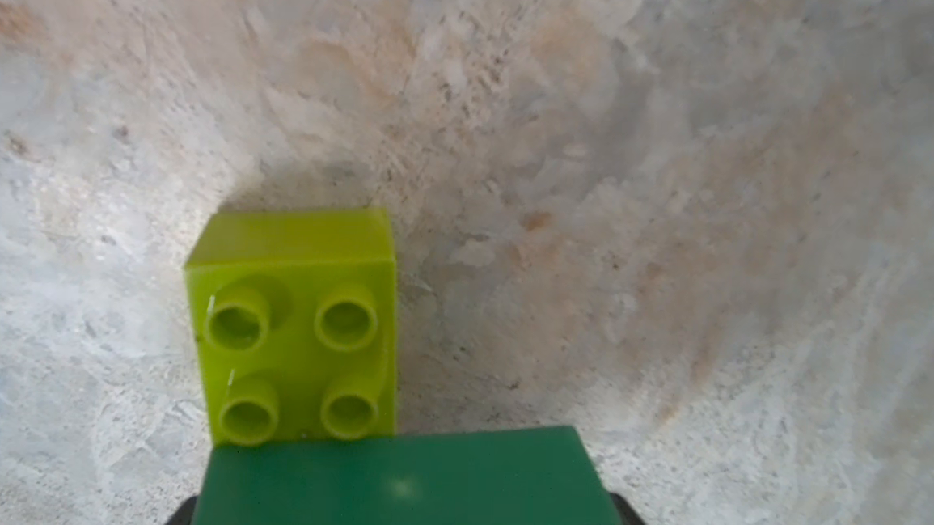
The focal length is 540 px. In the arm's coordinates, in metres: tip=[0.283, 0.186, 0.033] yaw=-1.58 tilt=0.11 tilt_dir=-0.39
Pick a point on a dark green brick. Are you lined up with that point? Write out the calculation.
Dark green brick: at (401, 502)
Spot straight below the gripper: (391, 415)
Offset right in the image ≈ 0.000 m
Offset up in the image ≈ 0.015 m, after correcting for the viewing angle (in raw pixels, the point is below the landing spot)
Image right, in the arm's axes = (cos(yaw), sin(yaw)) = (cos(-1.58), sin(-1.58)) = (-0.009, -1.000)
Image up, in the arm's axes = (-sin(yaw), cos(yaw)) = (1.000, -0.009)
Move = offset right · image right + offset up · image up = 0.000 · (-0.009, -1.000) + 0.015 · (1.000, -0.009) = (0.015, 0.000) m
New position = tip + move = (0.283, 0.186) + (0.015, 0.000) = (0.298, 0.186) m
Distance to move = √(0.015² + 0.000²) = 0.015 m
Lined up (within 0.02 m)? 0.015 < 0.02, so yes
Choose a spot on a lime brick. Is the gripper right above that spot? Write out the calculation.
Lime brick: at (296, 316)
Spot straight below the gripper: (391, 415)
Offset right in the image ≈ -0.015 m
Offset up in the image ≈ 0.037 m
Image right, in the arm's axes = (cos(yaw), sin(yaw)) = (cos(-1.58), sin(-1.58)) = (-0.009, -1.000)
Image up, in the arm's axes = (-sin(yaw), cos(yaw)) = (1.000, -0.009)
Move = offset right · image right + offset up · image up = -0.015 · (-0.009, -1.000) + 0.037 · (1.000, -0.009) = (0.037, 0.015) m
New position = tip + move = (0.283, 0.186) + (0.037, 0.015) = (0.320, 0.201) m
Distance to move = √(0.037² + 0.015²) = 0.040 m
Lined up (within 0.02 m)? 0.040 ≥ 0.02, so no
